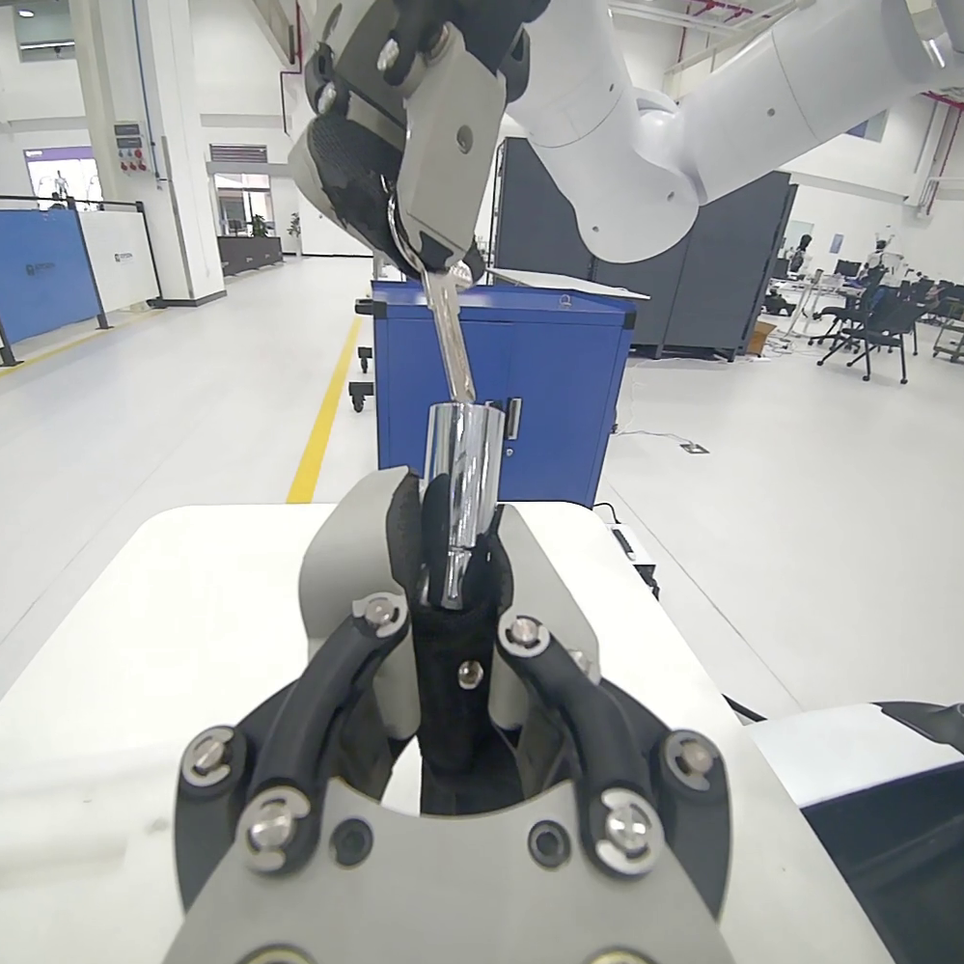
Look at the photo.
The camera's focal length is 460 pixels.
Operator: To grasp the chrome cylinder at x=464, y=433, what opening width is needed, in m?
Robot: 0.018 m.
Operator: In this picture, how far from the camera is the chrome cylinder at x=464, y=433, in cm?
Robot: 11.4 cm.
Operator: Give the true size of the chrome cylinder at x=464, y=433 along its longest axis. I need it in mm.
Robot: 50 mm.
